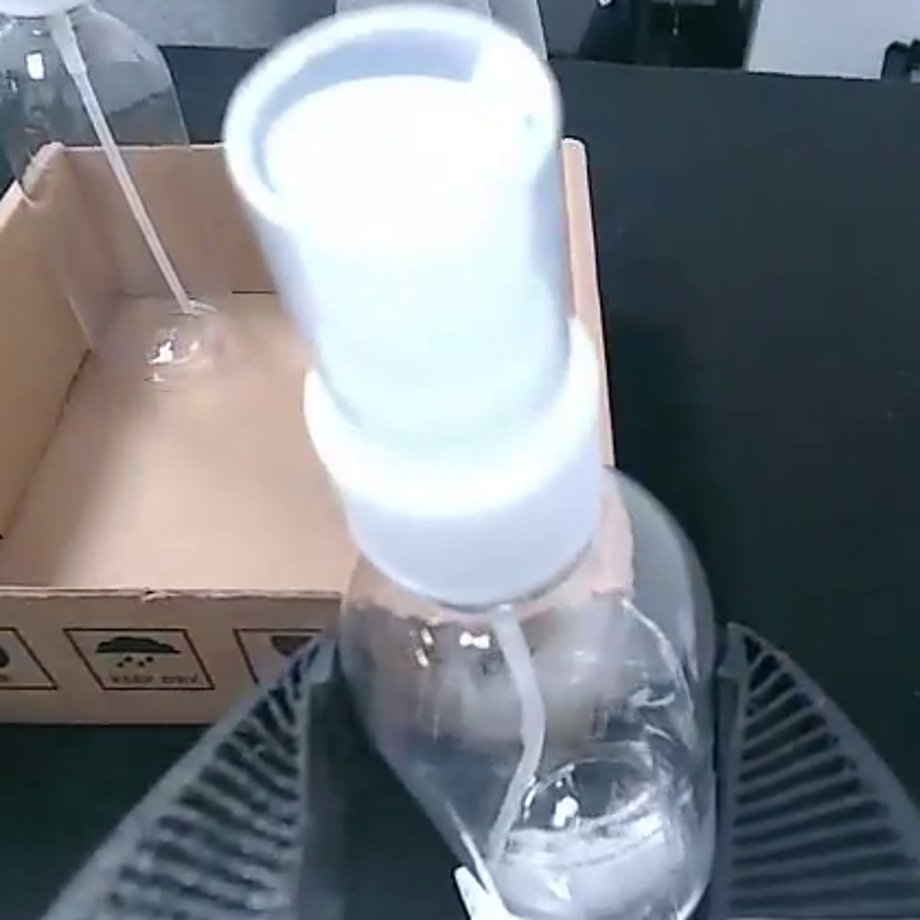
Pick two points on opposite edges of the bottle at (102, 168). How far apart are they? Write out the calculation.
Physical size ≈ 4.0 cm
Edge pixels: (25, 194), (187, 140)
Apparent size = √((187 - 25)² + (194 - 140)²) = 171 px
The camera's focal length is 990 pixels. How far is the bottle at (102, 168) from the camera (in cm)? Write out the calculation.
Distance from the camera = focal length · physical size / apparent size = 990 · 4.0 / 171 = 23.2 cm
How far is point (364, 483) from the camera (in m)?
0.080
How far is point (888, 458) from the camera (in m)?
0.254
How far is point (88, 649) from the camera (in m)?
0.190
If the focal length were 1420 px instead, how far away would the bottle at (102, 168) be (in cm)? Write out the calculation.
Distance from the camera = focal length · physical size / apparent size = 1420 · 4.0 / 171 = 33.2 cm
